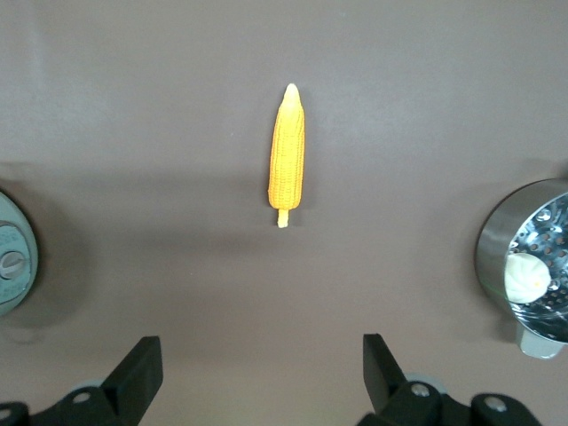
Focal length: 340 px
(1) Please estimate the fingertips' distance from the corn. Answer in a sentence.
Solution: I estimate 357 mm.
